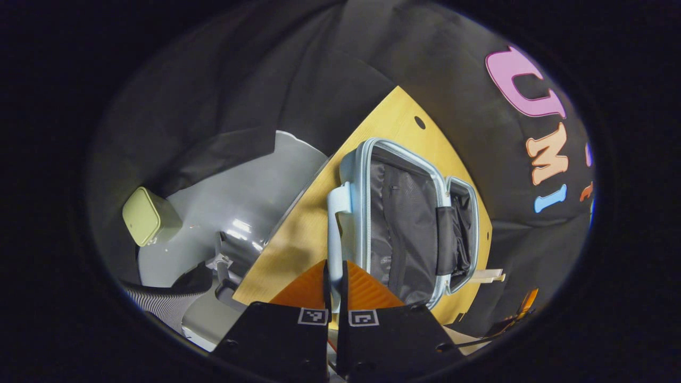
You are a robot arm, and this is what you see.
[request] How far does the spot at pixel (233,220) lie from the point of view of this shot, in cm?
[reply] 81.8 cm
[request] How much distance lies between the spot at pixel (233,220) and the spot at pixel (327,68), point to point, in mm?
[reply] 963 mm
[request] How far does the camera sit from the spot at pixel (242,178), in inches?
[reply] 34.9 in
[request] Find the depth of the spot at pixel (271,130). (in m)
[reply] 0.795 m
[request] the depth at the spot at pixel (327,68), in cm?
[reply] 47.6 cm
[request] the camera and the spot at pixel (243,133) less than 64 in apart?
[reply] yes
